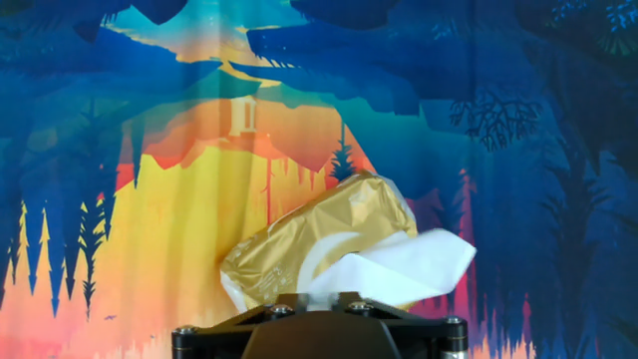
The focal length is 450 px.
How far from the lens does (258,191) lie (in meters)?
0.35

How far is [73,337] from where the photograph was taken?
33.6 cm

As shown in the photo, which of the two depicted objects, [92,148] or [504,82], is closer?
[92,148]

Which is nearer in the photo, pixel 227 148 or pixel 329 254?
pixel 329 254

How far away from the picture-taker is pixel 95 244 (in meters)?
0.34

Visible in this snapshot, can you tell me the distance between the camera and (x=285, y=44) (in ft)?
1.15

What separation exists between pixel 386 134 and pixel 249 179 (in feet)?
0.37

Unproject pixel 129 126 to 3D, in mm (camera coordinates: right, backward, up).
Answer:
(-146, -340, 45)

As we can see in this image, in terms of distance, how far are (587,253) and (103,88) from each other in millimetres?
400

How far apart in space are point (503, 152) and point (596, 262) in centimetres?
11.7

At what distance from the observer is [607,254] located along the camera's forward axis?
36.5 cm

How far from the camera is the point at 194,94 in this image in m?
0.34

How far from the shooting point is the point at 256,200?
34.6 cm

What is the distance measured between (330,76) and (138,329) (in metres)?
0.24

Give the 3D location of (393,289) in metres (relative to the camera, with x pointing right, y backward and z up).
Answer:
(0.041, -0.260, -0.060)

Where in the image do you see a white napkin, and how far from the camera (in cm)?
[400, 269], 26.5 cm

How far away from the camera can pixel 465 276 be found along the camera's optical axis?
0.36m
